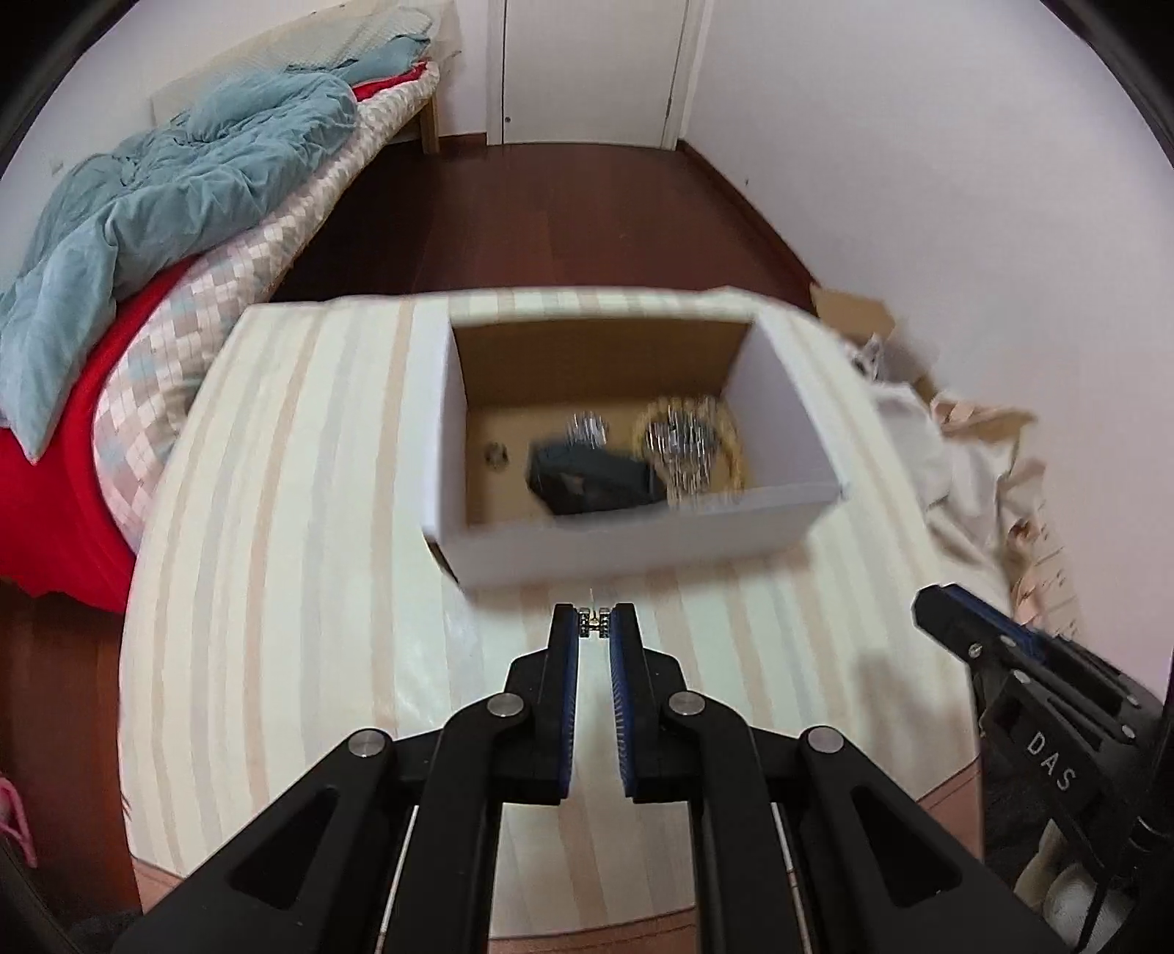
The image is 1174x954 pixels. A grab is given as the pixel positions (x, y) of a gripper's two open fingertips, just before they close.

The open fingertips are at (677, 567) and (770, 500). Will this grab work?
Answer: No

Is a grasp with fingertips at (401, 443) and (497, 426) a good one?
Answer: Yes

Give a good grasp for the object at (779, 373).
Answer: [[679, 497], [693, 580]]

